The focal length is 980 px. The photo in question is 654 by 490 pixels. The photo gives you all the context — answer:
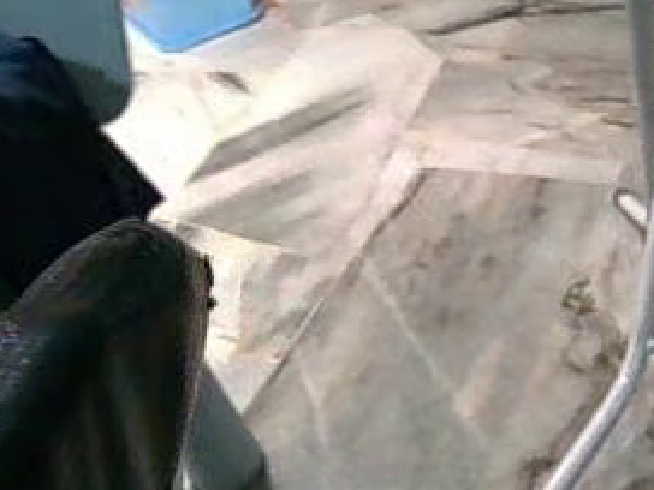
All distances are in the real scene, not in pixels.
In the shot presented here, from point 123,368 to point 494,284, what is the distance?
1239 mm

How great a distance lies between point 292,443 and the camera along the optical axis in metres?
1.143

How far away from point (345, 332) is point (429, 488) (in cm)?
28.1

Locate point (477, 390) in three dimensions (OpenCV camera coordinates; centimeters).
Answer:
(17.9, 17.3, 115.1)

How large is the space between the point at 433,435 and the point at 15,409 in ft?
3.519

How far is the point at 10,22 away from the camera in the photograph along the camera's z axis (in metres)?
0.799

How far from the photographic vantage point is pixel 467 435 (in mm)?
1101

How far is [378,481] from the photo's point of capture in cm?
107.3

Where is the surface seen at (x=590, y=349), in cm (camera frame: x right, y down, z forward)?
(32.2, 12.8, 117.0)

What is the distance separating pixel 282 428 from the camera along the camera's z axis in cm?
116.3

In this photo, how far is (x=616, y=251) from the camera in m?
1.307

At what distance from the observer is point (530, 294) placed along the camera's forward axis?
1.268 m

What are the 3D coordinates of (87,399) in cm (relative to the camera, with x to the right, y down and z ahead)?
(-1.7, 1.1, 7.3)

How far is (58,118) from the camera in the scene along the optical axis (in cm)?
65.5

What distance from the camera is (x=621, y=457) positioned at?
3.392 feet

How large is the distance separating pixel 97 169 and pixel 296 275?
0.702 m
